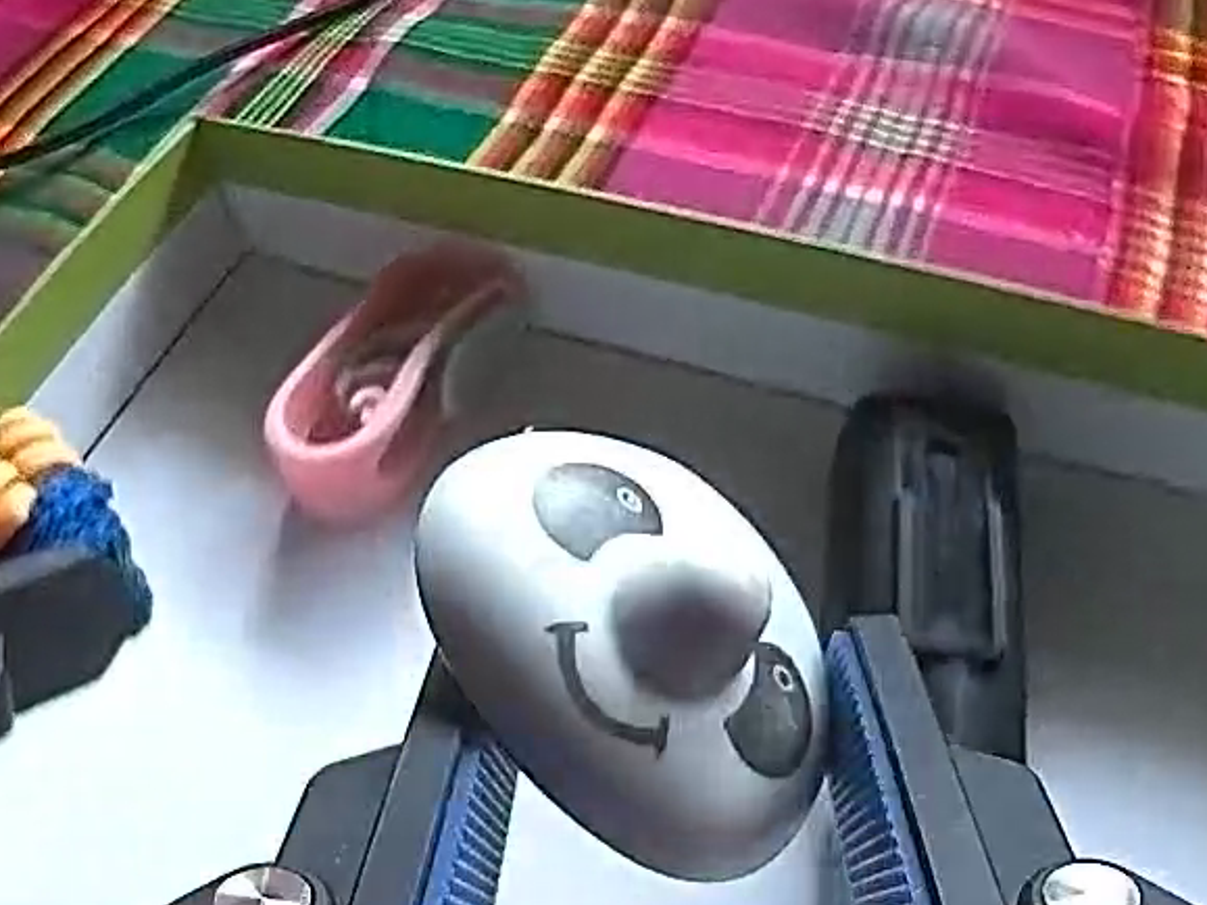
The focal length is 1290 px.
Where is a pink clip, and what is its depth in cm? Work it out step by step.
Location: (359, 413)
Edge pixels: (293, 498), (501, 262)
Apparent size = √((501 − 293)² + (498 − 262)²) = 315 px
True size ≈ 5.2 cm
Depth = focal length × true size / apparent size = 1290 × 5.2 / 315 = 21.3 cm
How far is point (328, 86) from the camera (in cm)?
28.4
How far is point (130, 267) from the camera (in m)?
0.214
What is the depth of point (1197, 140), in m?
0.245
